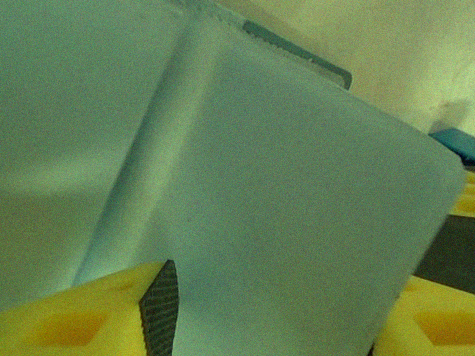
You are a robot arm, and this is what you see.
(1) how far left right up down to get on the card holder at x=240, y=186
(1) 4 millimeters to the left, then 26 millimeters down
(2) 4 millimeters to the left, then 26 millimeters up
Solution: (2)
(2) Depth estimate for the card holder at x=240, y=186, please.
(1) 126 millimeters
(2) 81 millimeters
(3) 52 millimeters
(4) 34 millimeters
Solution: (2)
